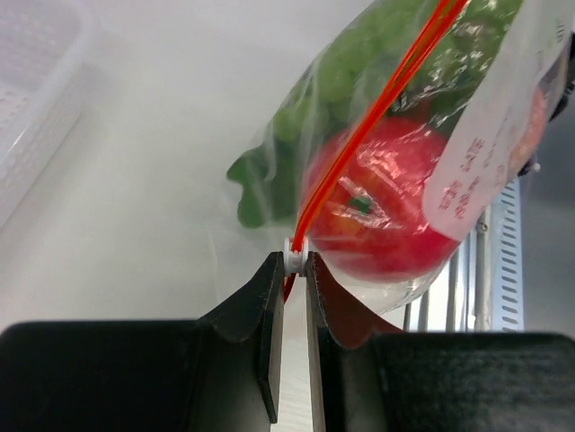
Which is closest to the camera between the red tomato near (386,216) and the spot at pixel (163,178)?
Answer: the red tomato near (386,216)
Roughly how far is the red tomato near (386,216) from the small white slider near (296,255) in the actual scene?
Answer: 1.5 inches
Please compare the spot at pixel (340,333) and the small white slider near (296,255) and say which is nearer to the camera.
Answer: the spot at pixel (340,333)
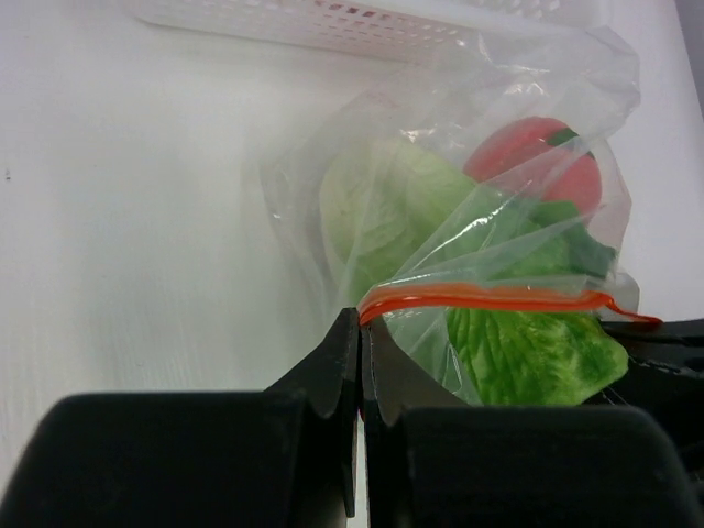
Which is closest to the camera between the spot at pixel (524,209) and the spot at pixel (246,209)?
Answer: the spot at pixel (524,209)
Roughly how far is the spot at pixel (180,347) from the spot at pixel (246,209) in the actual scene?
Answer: 3.6 inches
